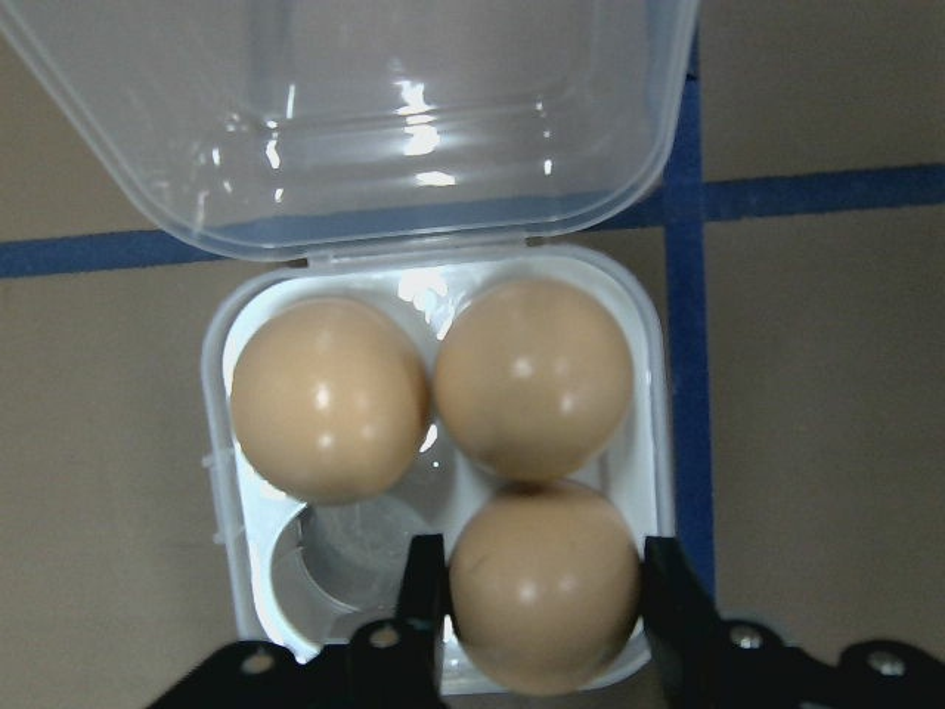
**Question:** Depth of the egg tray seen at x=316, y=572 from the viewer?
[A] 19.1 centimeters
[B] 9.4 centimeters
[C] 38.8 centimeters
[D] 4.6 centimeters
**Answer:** [A] 19.1 centimeters

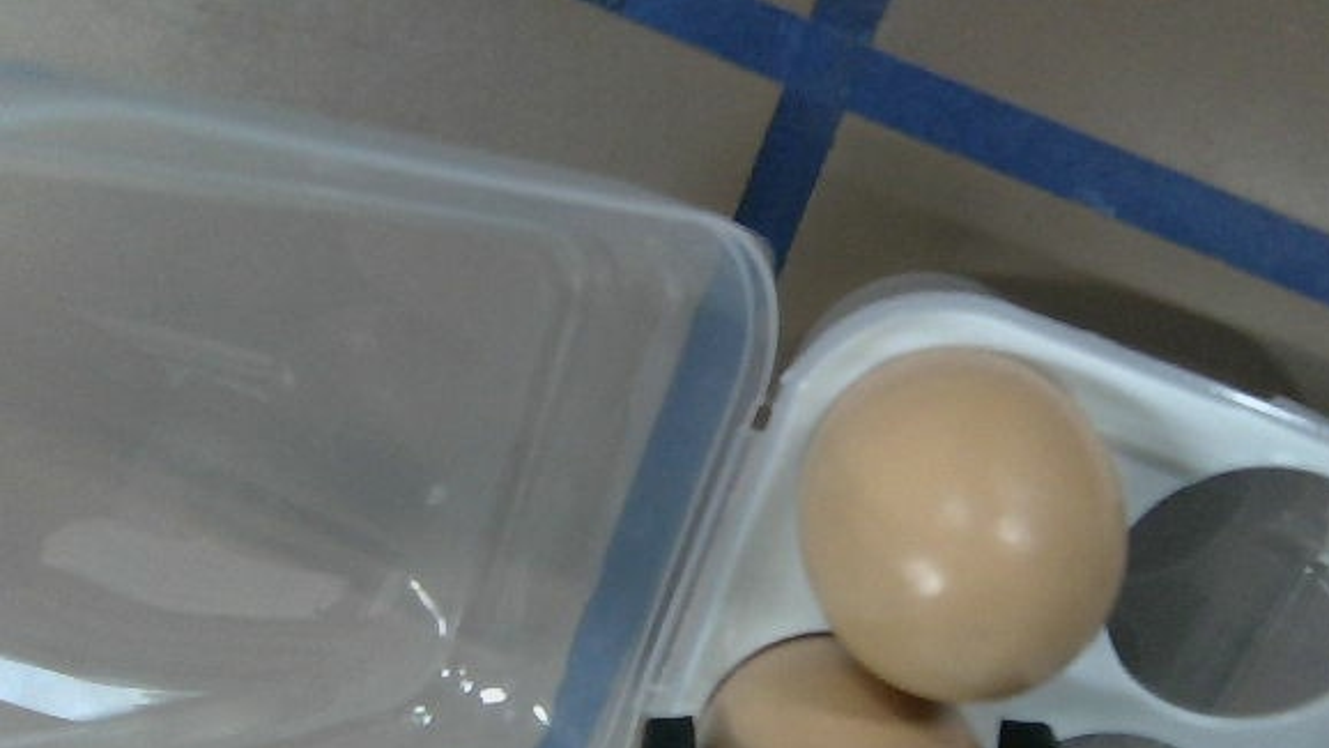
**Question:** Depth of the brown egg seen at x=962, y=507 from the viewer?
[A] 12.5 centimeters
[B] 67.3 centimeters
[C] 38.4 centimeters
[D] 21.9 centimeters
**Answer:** [A] 12.5 centimeters

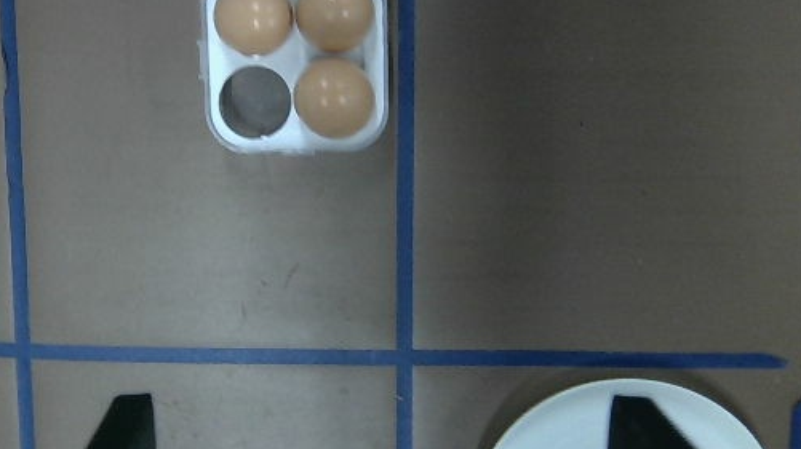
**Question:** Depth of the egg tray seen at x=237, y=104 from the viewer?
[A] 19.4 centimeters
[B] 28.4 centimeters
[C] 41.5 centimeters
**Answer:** [C] 41.5 centimeters

